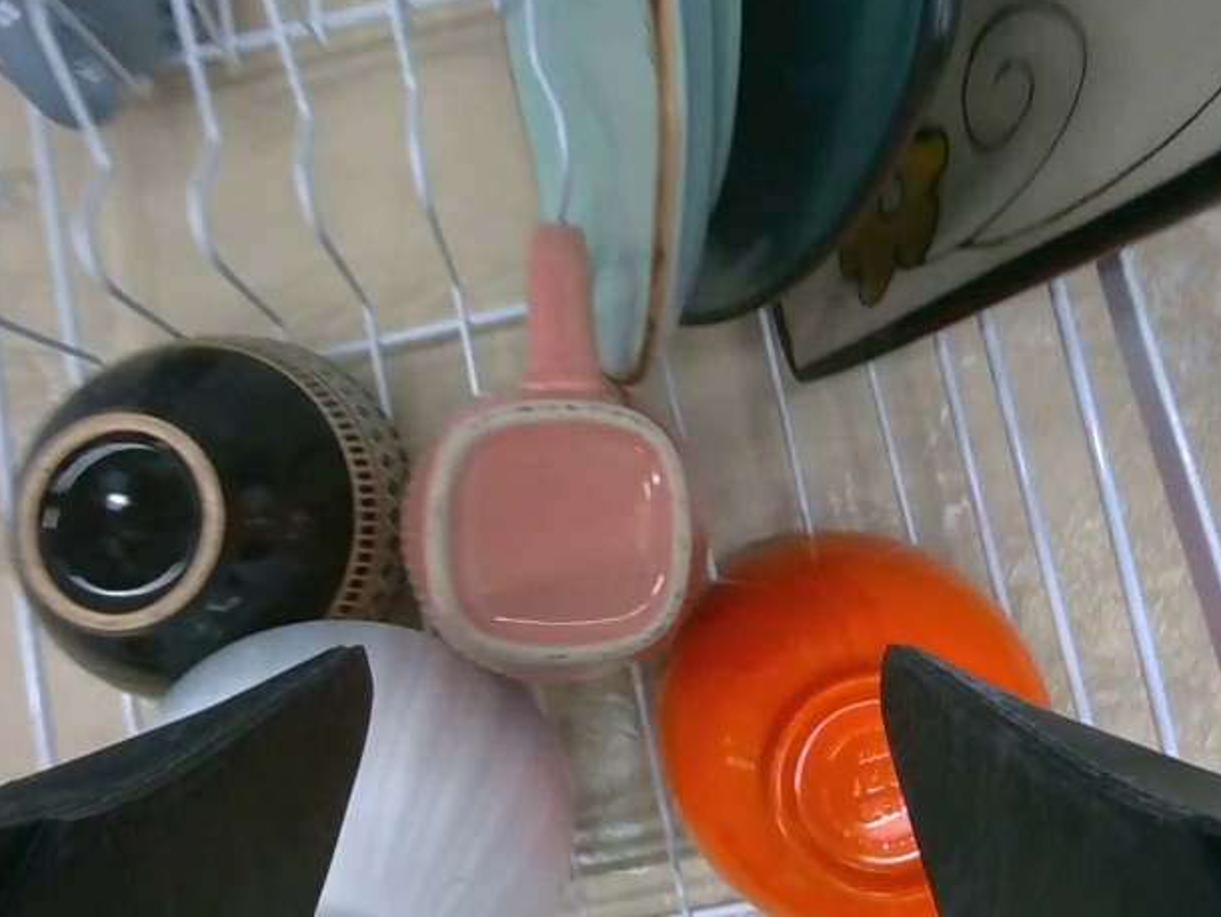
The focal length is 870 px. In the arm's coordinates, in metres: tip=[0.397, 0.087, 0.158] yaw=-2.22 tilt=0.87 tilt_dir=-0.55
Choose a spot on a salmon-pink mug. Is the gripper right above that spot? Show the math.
Salmon-pink mug: pixel (557, 551)
Where the gripper would land: (630, 651)
Error right in the picture ~ -0.013 m
Error up in the picture ~ 0.019 m
Picture right, in the arm's axes = (cos(yaw), sin(yaw)) = (cos(-2.22), sin(-2.22)) = (-0.605, -0.797)
Picture up, in the arm's axes = (-sin(yaw), cos(yaw)) = (0.797, -0.605)
Move = error right * picture right + error up * picture up = -0.013 * (-0.605, -0.797) + 0.019 * (0.797, -0.605) = (0.023, -0.001) m
New position = tip + move = (0.397, 0.087) + (0.023, -0.001) = (0.420, 0.086) m
Distance to move = sqrt(0.023**2 + (-0.001)**2) = 0.023 m
Lined up (within 0.02 m)? 0.023 >= 0.02, so no
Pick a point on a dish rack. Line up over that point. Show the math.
Dish rack: pixel (903, 447)
Where the gripper would land: (630, 651)
Error right in the picture ~ 0.076 m
Error up in the picture ~ 0.053 m
Picture right, in the arm's axes = (cos(yaw), sin(yaw)) = (cos(-2.22), sin(-2.22)) = (-0.605, -0.797)
Picture up, in the arm's axes = (-sin(yaw), cos(yaw)) = (0.797, -0.605)
Move = error right * picture right + error up * picture up = 0.076 * (-0.605, -0.797) + 0.053 * (0.797, -0.605) = (-0.004, -0.093) m
New position = tip + move = (0.397, 0.087) + (-0.004, -0.093) = (0.393, -0.006) m
Distance to move = sqrt((-0.004)**2 + (-0.093)**2) = 0.093 m
Lined up already (within 0.02 m)? 0.093 >= 0.02, so no
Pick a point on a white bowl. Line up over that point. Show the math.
White bowl: pixel (457, 827)
Where the gripper would land: (630, 651)
Error right in the picture ~ -0.043 m
Error up in the picture ~ -0.043 m
Picture right, in the arm's axes = (cos(yaw), sin(yaw)) = (cos(-2.22), sin(-2.22)) = (-0.605, -0.797)
Picture up, in the arm's axes = (-sin(yaw), cos(yaw)) = (0.797, -0.605)
Move = error right * picture right + error up * picture up = -0.043 * (-0.605, -0.797) + (-0.043) * (0.797, -0.605) = (-0.008, 0.060) m
New position = tip + move = (0.397, 0.087) + (-0.008, 0.060) = (0.389, 0.147) m
Distance to move = sqrt((-0.008)**2 + 0.060**2) = 0.061 m
Lined up already (within 0.02 m)? 0.061 >= 0.02, so no
